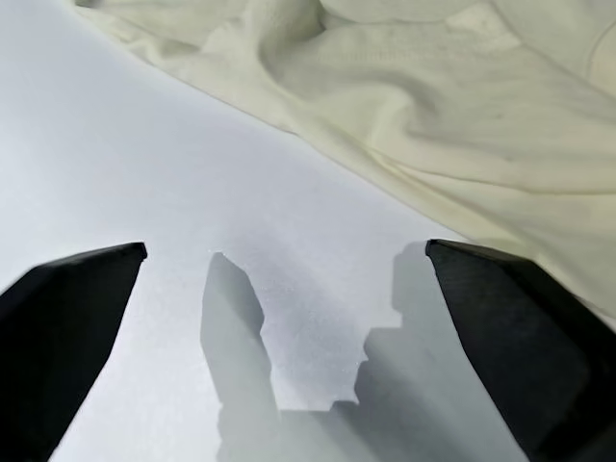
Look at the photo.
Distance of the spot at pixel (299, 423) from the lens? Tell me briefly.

I'd estimate 11.2 cm.

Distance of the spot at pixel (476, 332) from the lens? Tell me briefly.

I'd estimate 7.5 cm.

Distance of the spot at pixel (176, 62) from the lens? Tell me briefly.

I'd estimate 19.0 cm.

